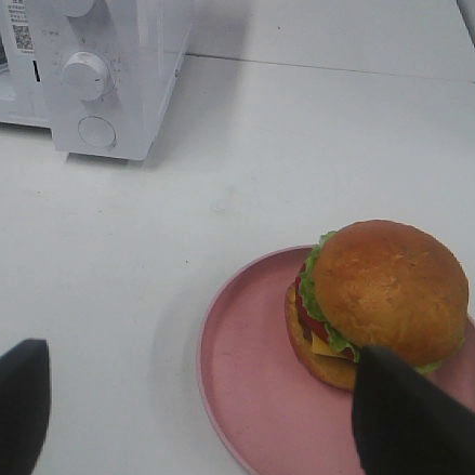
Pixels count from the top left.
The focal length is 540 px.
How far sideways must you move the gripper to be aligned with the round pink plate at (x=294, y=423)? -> 6.1 centimetres to the right
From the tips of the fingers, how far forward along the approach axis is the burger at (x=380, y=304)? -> about 17.4 centimetres
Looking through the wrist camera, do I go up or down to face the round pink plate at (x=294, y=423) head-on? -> down
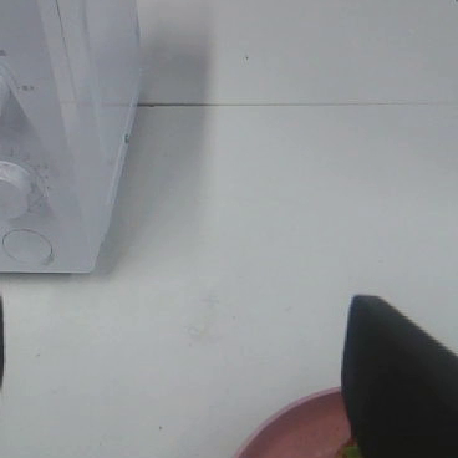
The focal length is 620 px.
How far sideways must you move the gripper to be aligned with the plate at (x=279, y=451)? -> 6.1 centimetres to the right
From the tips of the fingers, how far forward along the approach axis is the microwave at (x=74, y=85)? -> about 29.4 centimetres
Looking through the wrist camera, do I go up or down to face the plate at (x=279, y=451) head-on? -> down
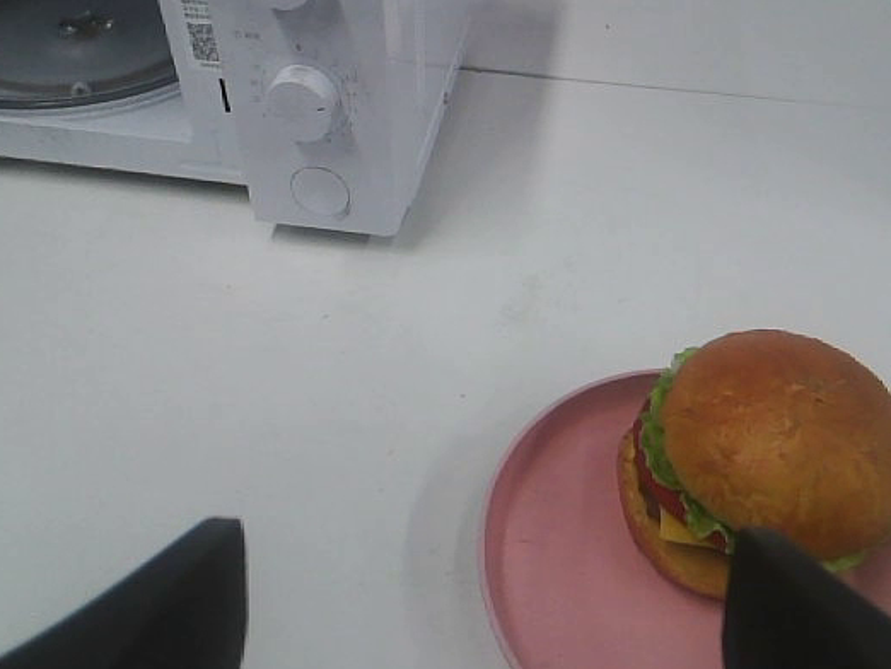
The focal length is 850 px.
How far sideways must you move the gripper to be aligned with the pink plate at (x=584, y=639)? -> 4.2 centimetres to the right
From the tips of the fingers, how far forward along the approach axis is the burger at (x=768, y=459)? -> about 17.4 centimetres
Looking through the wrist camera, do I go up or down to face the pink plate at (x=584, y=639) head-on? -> down
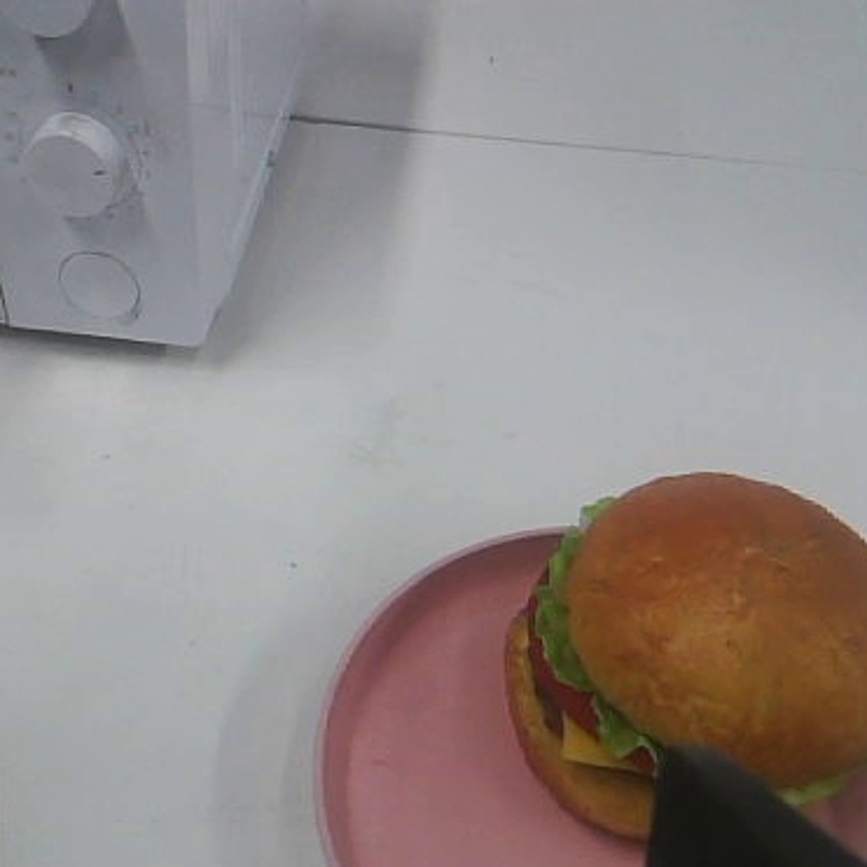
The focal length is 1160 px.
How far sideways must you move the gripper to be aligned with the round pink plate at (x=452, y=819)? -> 4.2 centimetres to the right
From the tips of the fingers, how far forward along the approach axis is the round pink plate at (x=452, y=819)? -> about 21.8 centimetres
